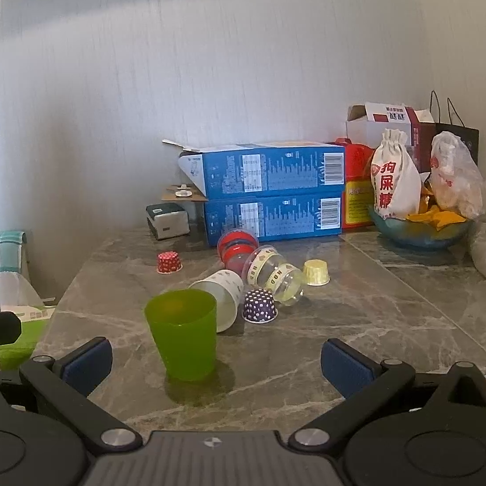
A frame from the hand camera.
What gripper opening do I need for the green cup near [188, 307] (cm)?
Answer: The breadth of the green cup near [188, 307] is about 6.3 cm.
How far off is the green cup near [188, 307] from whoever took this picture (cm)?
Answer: The camera's distance to the green cup near [188, 307] comes out to 35.3 cm.
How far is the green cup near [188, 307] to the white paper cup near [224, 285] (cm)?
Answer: The green cup near [188, 307] and the white paper cup near [224, 285] sit about 6.9 cm from each other.
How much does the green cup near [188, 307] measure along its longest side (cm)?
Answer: In real life, the green cup near [188, 307] is about 9.7 cm long.
